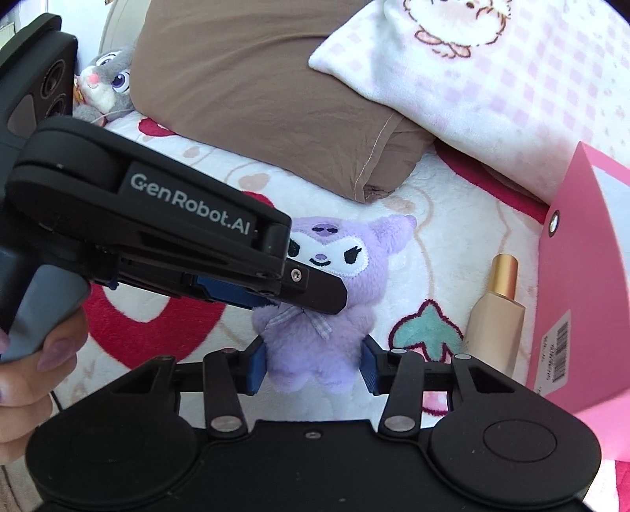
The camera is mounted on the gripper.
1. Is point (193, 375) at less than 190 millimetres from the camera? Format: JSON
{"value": true}
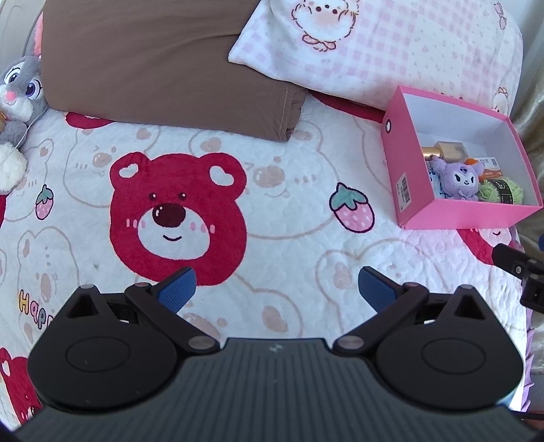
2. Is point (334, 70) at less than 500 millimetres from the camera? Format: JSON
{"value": true}
